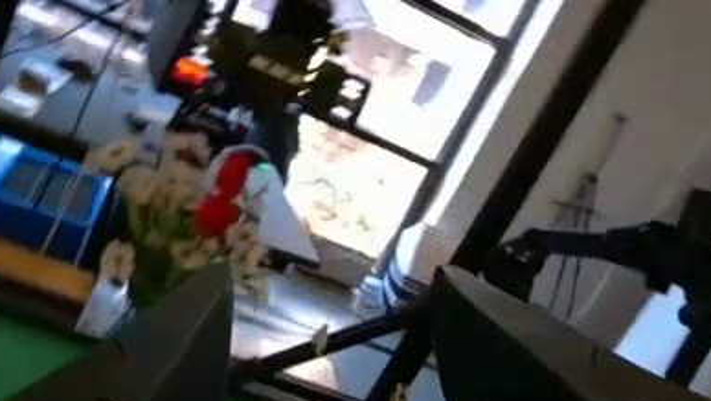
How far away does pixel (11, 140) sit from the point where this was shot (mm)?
958
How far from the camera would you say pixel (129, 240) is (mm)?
604
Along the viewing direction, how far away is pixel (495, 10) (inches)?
130.7
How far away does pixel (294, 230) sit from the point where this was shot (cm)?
137.6
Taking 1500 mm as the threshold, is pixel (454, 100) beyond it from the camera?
Yes
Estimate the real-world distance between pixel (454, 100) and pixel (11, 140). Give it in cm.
283.0
